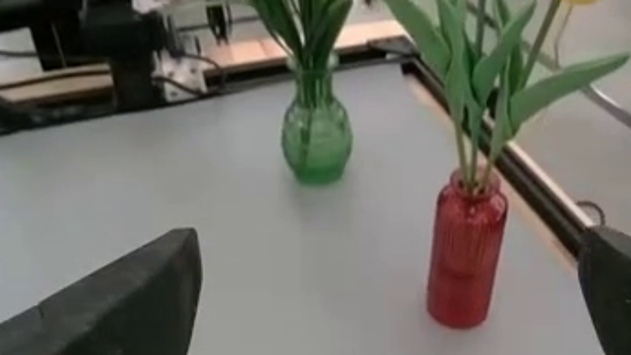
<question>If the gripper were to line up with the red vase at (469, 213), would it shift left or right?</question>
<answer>For the red vase at (469, 213), it's right.</answer>
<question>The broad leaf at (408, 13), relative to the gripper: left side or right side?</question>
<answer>I'd say right.</answer>
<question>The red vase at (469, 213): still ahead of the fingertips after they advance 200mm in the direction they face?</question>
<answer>yes</answer>
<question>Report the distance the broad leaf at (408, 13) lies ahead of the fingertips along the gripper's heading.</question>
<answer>That'd be 28.3cm.</answer>
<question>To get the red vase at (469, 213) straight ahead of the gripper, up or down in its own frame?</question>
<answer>The gripper should go down.</answer>
